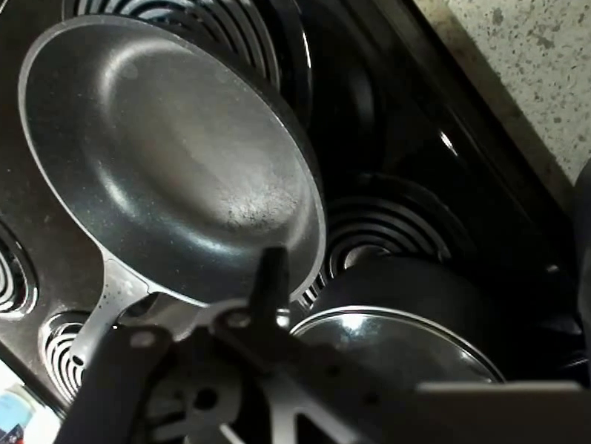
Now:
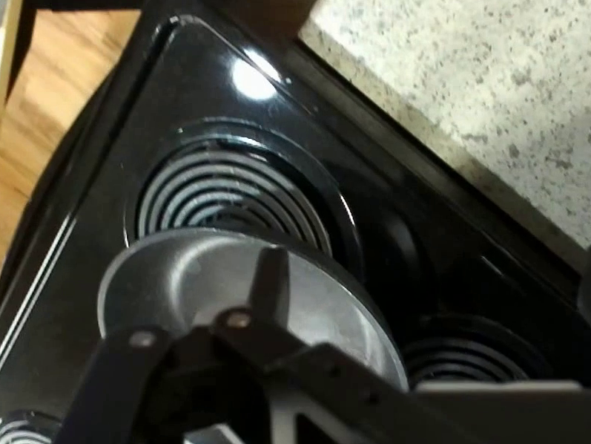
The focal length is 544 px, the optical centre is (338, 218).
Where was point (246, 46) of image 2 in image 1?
out of view
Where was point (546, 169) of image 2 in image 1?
[526, 45]
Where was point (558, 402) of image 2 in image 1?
on the gripper
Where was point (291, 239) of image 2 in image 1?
[239, 61]
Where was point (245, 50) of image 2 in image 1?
out of view
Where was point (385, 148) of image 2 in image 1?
out of view
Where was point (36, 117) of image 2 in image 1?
out of view
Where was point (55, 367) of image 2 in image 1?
out of view
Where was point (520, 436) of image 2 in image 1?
on the gripper
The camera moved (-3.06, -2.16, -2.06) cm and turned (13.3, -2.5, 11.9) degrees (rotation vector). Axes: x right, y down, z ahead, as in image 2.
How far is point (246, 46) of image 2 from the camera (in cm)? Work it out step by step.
In image 1: out of view, so can't triangulate
Estimated depth ≈ 41.6 cm
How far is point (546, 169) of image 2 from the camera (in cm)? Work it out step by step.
In image 1: (526, 45)
Lens distortion: small
With the camera's turn undone = (526, 45) rotated by (-13.3, 2.5, -11.9) degrees = (517, 139)
Shift in y = 139 - 169 = -30 px
Pixels from centre = 139 - 218 = -79 px
Depth = (focal length * move down - pixels from centre * move ahead) / shift = (544 * (-2.16) - (-79) * (-2.06)) / (-30) = (-1175.04 - 162.74) / (-30) = -1337.78 / (-30) = 44.6 cm
